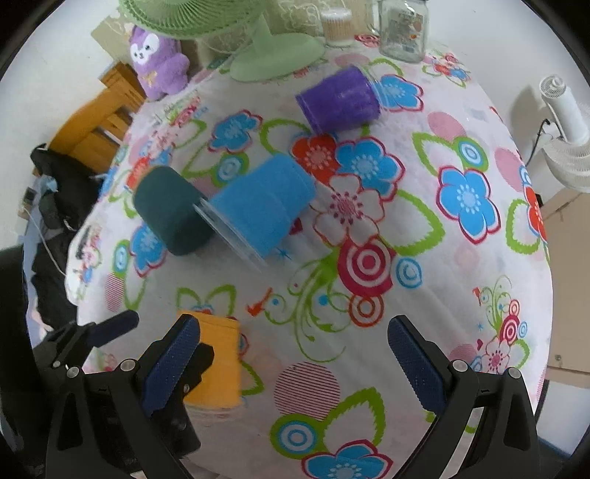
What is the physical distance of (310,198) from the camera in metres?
0.184

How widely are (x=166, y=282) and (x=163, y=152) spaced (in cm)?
21.4

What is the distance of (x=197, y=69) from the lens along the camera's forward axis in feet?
1.198

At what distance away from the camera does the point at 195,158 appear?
26.8cm

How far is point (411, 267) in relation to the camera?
175 mm

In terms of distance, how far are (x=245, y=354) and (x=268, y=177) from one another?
0.508 feet

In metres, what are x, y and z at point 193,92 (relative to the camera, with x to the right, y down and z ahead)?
(-0.193, -0.310, 0.329)

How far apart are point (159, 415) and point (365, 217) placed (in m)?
0.208

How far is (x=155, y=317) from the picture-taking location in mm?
224

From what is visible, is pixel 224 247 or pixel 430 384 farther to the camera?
pixel 224 247

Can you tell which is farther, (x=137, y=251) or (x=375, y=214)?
(x=137, y=251)

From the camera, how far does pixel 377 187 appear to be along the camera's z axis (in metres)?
0.200

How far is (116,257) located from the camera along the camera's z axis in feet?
0.876

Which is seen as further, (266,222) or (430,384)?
(266,222)

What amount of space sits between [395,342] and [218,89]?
17.02 inches

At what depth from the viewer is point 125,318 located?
0.513ft

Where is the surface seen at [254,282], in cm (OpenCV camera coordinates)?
(-3.5, 2.8, 20.5)

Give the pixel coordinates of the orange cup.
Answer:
(218, 360)
